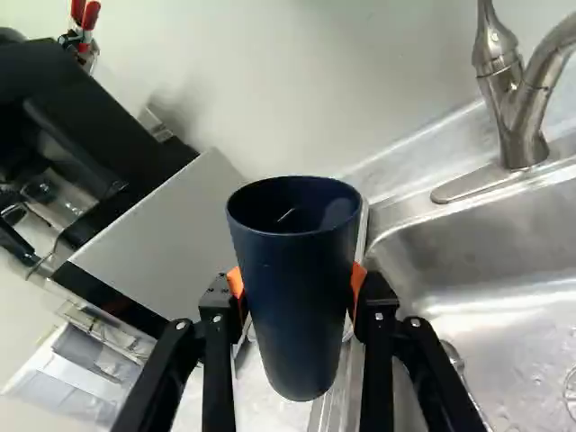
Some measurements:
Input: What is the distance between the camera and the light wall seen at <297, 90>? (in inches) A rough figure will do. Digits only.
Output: 17
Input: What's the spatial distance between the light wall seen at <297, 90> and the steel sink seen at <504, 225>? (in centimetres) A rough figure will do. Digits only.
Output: 43
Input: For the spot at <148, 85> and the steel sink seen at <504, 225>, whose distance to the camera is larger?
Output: spot at <148, 85>
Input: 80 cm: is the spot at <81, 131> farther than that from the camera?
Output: nope
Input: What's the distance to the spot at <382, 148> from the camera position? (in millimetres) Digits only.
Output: 454
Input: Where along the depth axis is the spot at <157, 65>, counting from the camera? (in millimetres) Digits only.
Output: 483
